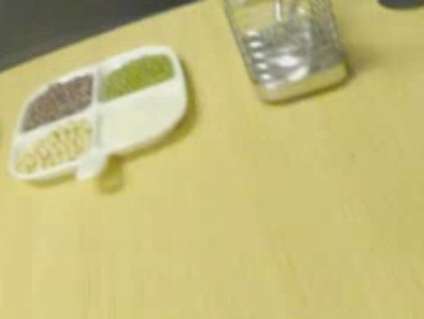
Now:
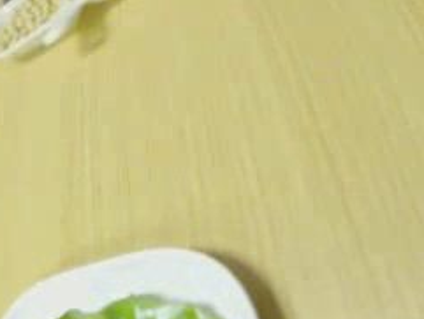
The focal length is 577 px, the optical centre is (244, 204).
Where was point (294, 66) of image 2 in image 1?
[283, 236]
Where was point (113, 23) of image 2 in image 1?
[130, 175]
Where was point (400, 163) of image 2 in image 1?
[354, 308]
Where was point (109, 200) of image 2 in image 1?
[123, 310]
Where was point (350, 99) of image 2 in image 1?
[322, 265]
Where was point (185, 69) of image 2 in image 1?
[195, 224]
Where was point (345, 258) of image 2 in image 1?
out of view
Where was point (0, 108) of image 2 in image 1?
[12, 219]
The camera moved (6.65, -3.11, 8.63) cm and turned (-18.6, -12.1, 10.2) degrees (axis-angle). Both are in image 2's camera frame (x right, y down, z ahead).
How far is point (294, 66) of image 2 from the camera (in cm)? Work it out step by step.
In image 1: (283, 236)
Lens distortion: too large to triangulate
Estimated depth ≈ 23.4 cm
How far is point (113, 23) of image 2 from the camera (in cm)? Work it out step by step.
In image 1: (130, 175)
Lens distortion: too large to triangulate
Estimated depth ≈ 32.8 cm
